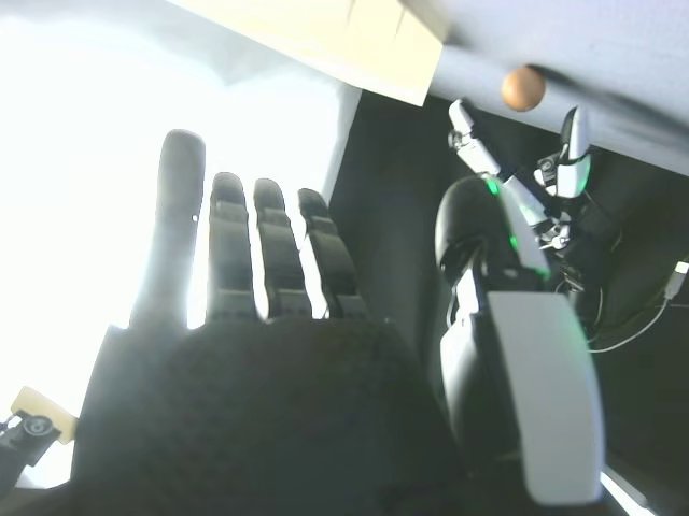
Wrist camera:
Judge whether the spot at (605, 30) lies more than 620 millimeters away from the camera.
No.

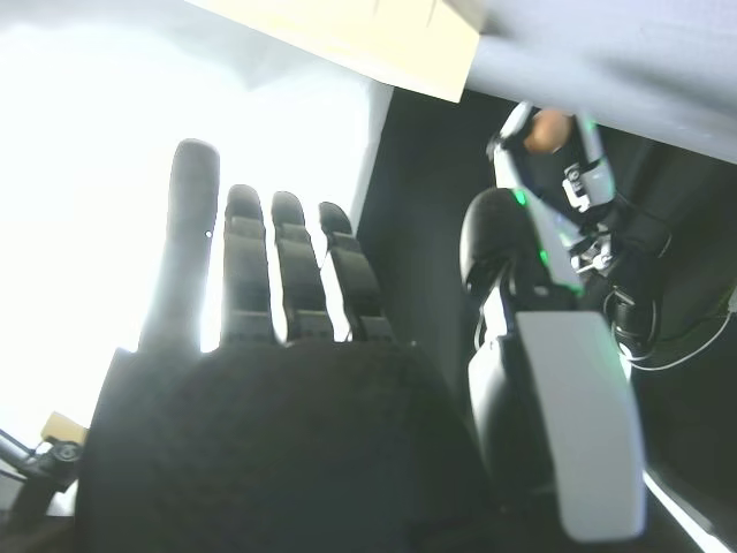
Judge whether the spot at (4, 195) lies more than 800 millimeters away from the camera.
No.

